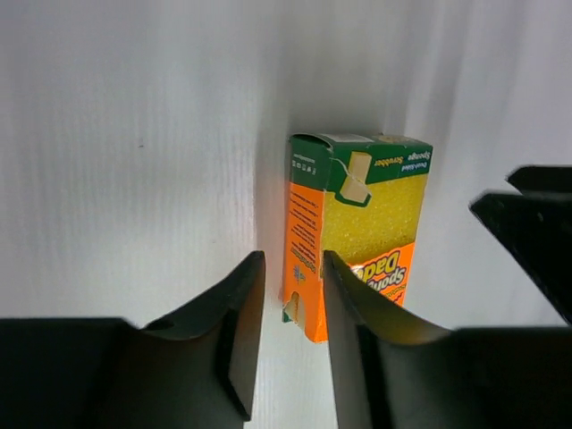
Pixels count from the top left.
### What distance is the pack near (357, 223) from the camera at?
0.19 m

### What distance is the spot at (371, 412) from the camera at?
0.06 m

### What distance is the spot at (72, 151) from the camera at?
0.16 m

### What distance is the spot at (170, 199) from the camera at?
0.18 m

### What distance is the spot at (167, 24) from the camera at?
0.16 m

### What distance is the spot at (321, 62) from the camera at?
0.20 m

